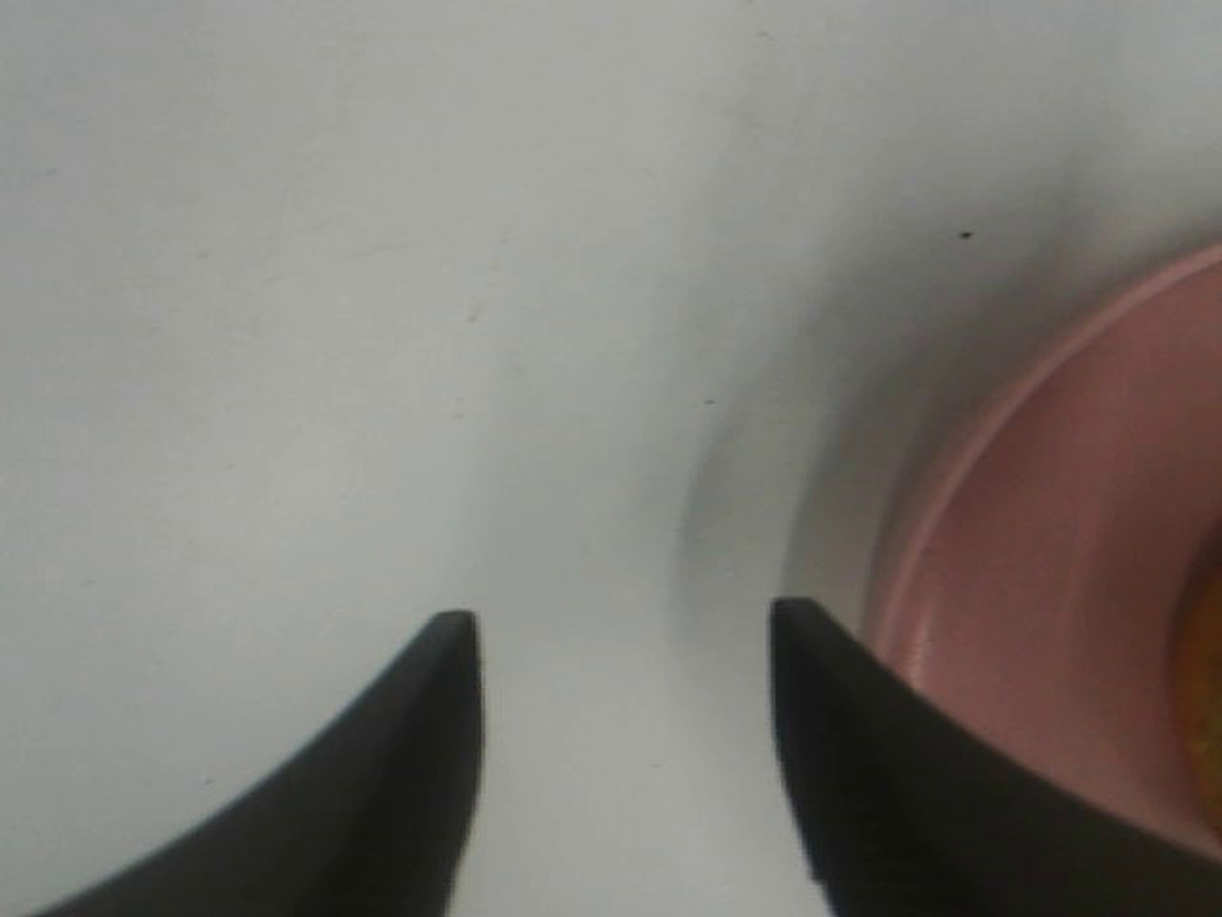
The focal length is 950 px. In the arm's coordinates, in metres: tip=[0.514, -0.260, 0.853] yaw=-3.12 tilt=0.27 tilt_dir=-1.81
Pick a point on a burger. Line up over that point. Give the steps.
Burger: at (1211, 669)
Where the gripper would land: (576, 531)
Gap right in the image ≈ 0.135 m
Gap up in the image ≈ -0.030 m
Image right, in the arm's axes = (cos(yaw), sin(yaw)) = (cos(-3.12), sin(-3.12)) = (-1.000, -0.022)
Image up, in the arm's axes = (-sin(yaw), cos(yaw)) = (0.022, -1.000)
Move = gap right × image right + gap up × image up = 0.135 × (-1.000, -0.022) + (-0.030) × (0.022, -1.000) = (-0.136, 0.027) m
New position = tip + move = (0.514, -0.260) + (-0.136, 0.027) = (0.378, -0.233) m
Distance to move = √((-0.136)² + 0.027²) = 0.139 m
Already lined up (within 0.02 m)? 0.139 ≥ 0.02, so no
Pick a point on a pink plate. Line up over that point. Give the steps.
Pink plate: at (1032, 574)
Where the gripper would land: (576, 531)
Gap right in the image ≈ 0.097 m
Gap up in the image ≈ -0.009 m
Image right, in the arm's axes = (cos(yaw), sin(yaw)) = (cos(-3.12), sin(-3.12)) = (-1.000, -0.022)
Image up, in the arm's axes = (-sin(yaw), cos(yaw)) = (0.022, -1.000)
Move = gap right × image right + gap up × image up = 0.097 × (-1.000, -0.022) + (-0.009) × (0.022, -1.000) = (-0.097, 0.007) m
New position = tip + move = (0.514, -0.260) + (-0.097, 0.007) = (0.417, -0.253) m
Distance to move = √((-0.097)² + 0.007²) = 0.097 m
Already lined up (within 0.02 m)? 0.097 ≥ 0.02, so no
